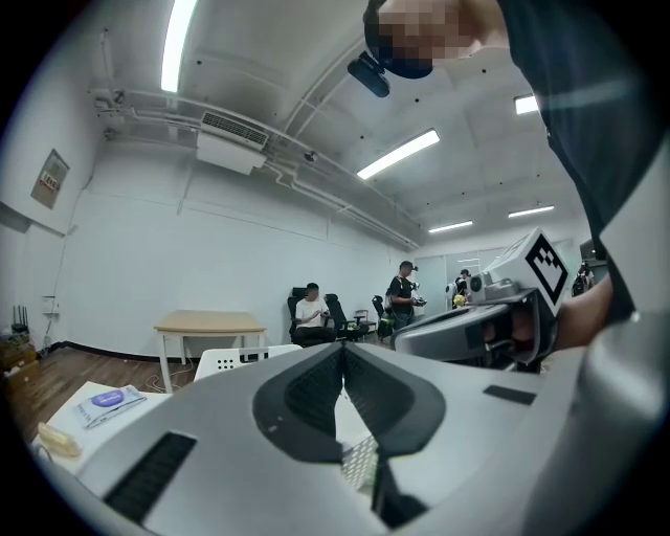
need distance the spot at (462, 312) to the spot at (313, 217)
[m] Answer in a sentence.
The real-world distance between the spot at (462, 312) and the spot at (313, 217) is approximately 3.20 m.
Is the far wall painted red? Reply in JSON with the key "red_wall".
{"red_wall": false}
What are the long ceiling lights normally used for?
Lighting the room
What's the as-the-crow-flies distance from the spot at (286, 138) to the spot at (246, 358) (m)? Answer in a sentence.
The spot at (286, 138) and the spot at (246, 358) are 2.88 m apart.
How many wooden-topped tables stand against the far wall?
There is one wooden-topped table against the far wall.
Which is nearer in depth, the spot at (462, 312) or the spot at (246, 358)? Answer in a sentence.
For the spot at (462, 312) versus the spot at (246, 358), closer to the camera is the spot at (462, 312).
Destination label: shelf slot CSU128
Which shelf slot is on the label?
The label gives shelf slot CSU128.
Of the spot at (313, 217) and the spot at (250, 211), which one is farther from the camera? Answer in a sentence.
Depth comparison of the spot at (250, 211) and the spot at (313, 217): the farther is the spot at (313, 217).
